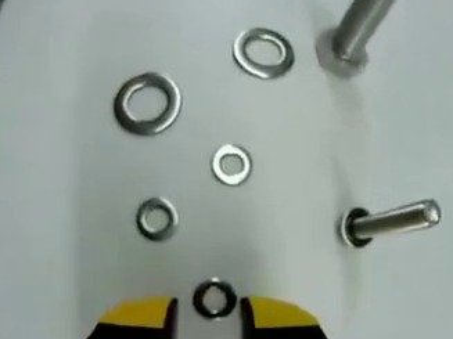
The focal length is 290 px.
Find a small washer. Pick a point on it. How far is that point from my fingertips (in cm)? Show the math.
Where the fingertips would meet: at (206, 303), depth ≈ 12.5 cm
Small washer: at (230, 150), depth ≈ 14.0 cm
Ahead = object depth - fingertip depth = 14.0 - 12.5 = 1.5 cm
Right of the fingertips ≈ 1.2 cm
Down from the fingertips ≈ -7.1 cm
Distance = √(ahead² + right² + down²) = √(1.5² + 1.2² + (-7.1)²) = 7.4 cm
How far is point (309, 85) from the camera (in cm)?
15.0
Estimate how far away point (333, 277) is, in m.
0.122
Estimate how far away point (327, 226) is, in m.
0.129
